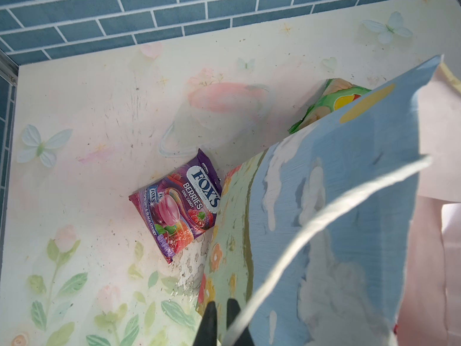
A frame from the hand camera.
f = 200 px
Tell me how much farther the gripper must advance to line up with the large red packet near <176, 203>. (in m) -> 0.234 m
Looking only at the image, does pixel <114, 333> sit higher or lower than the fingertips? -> lower
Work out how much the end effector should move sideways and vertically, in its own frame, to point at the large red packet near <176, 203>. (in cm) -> left 7.9 cm / down 8.7 cm
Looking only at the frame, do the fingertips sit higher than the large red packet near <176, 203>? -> no
